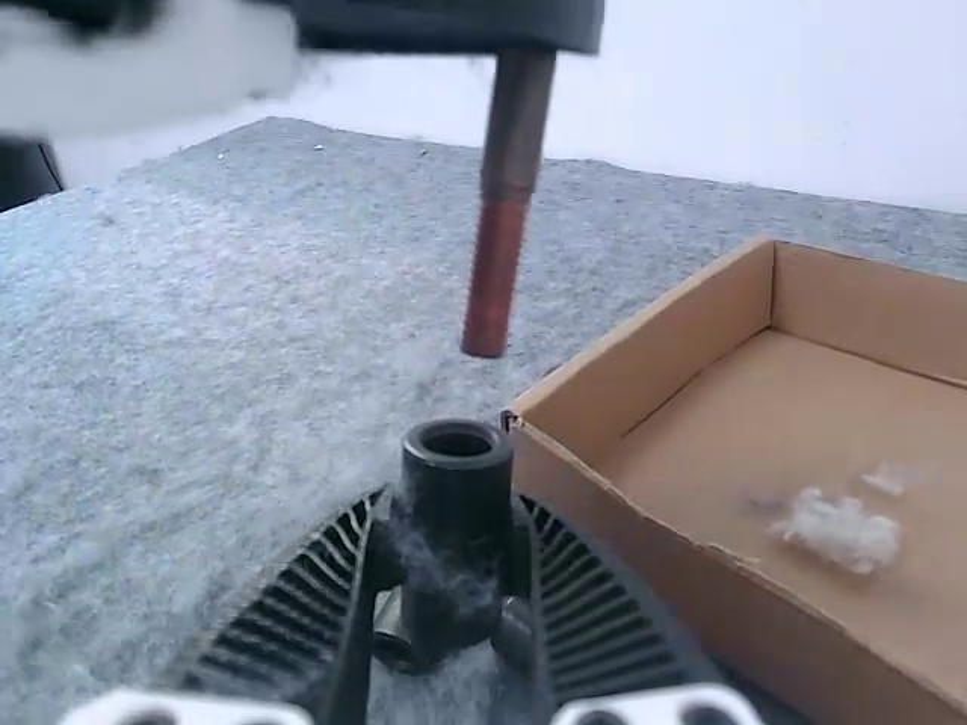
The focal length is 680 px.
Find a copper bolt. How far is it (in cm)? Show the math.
Location: (525, 71)
Edges: (483, 357), (527, 51)
Apparent span = sqrt((527 - 483)**2 + (357 - 51)**2) = 309 px
Actual span ~ 4.9 cm
Distance from the camera = focal length * actual span / apparent span = 680 * 4.9 / 309 = 10.8 cm
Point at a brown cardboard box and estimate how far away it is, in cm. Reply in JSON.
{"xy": [793, 369], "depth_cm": 25.1}
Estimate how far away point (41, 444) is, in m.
0.260
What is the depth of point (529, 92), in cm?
10.3
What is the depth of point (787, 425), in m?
0.229
